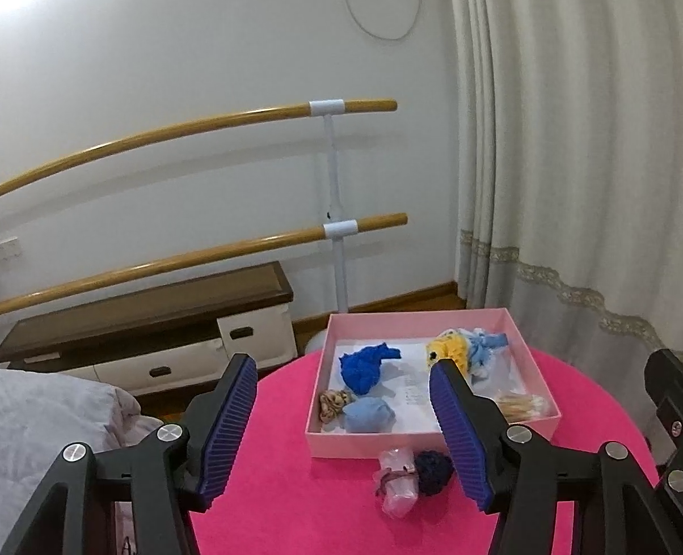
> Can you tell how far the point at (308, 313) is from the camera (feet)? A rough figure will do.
6
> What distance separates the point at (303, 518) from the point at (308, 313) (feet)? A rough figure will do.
5
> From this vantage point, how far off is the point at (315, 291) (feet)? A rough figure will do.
6
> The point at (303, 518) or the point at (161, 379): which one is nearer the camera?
point at (303, 518)
